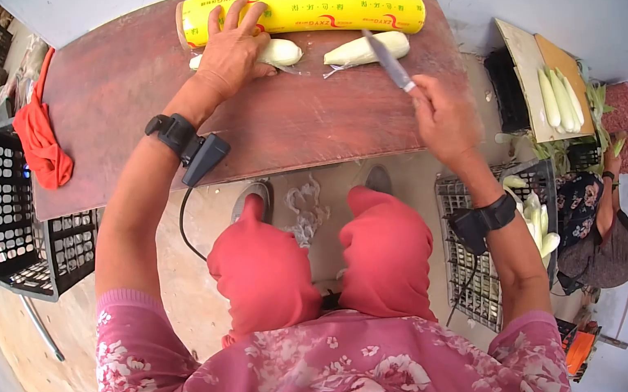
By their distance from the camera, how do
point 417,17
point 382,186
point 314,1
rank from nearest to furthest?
point 314,1 → point 417,17 → point 382,186

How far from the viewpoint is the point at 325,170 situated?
678 millimetres

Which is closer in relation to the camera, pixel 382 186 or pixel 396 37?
pixel 396 37

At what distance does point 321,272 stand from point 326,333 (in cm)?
43.5

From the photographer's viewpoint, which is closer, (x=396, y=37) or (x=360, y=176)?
(x=396, y=37)

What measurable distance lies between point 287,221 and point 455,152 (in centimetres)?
47.9

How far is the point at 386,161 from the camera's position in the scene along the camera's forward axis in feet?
2.342

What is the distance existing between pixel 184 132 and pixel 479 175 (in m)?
0.352

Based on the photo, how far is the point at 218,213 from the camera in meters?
0.635

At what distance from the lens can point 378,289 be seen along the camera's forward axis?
274 mm

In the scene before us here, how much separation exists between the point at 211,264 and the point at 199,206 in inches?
15.62

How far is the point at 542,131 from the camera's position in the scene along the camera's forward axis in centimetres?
49.1

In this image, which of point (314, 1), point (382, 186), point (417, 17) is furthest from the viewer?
point (382, 186)

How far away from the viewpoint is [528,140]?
0.873 meters

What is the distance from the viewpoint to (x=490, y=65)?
30.98 inches

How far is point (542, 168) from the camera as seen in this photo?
0.569 metres

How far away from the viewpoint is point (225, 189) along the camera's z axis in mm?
633

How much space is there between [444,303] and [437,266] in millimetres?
156

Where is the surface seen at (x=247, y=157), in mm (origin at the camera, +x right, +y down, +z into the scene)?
(-100, -58, 365)

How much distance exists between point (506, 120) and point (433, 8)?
66.8 cm

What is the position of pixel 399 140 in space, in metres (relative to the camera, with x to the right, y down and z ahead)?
(0.145, -0.094, 0.406)

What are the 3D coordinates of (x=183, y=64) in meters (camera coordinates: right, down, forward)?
(-0.216, -0.217, 0.333)
